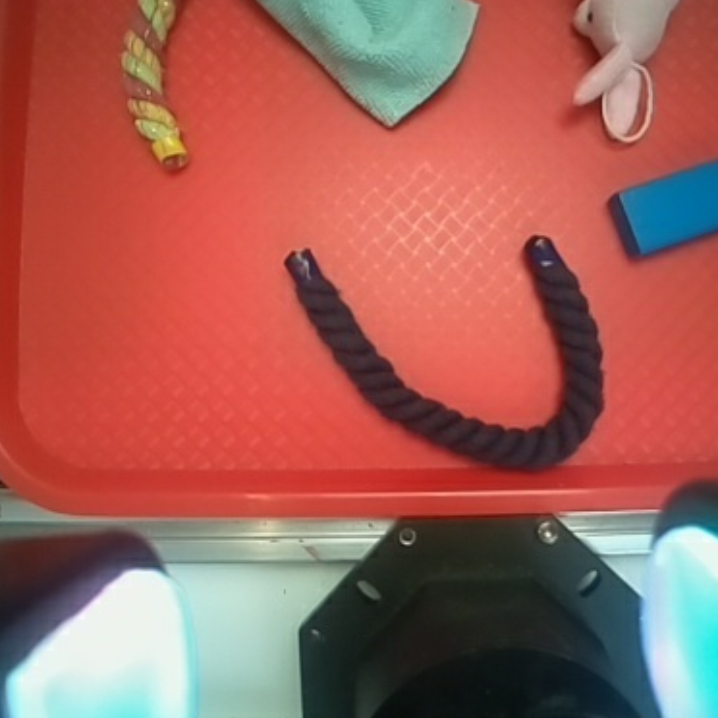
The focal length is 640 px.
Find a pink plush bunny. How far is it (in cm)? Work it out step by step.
Pixel: (630, 4)
Edges: (577, 8), (664, 32)
Size in pixels = √((664 − 577)² + (32 − 8)²) = 90 px
True size ≈ 4.1 cm
Depth = focal length × true size ÷ size in pixels = 640 × 4.1 ÷ 90 = 29.2 cm
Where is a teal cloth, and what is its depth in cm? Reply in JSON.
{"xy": [363, 10], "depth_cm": 27.6}
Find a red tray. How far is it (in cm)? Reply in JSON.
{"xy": [417, 439], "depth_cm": 28.4}
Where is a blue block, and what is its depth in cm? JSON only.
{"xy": [684, 203], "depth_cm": 28.3}
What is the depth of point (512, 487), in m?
0.272
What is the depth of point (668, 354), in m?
0.290
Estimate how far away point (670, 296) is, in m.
0.292
